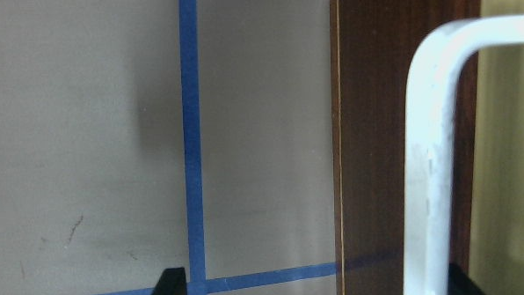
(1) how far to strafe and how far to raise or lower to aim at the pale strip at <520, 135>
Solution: Right 0.061 m and up 0.060 m
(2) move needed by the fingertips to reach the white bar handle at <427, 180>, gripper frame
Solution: Right 0.031 m, up 0.048 m and back 0.039 m
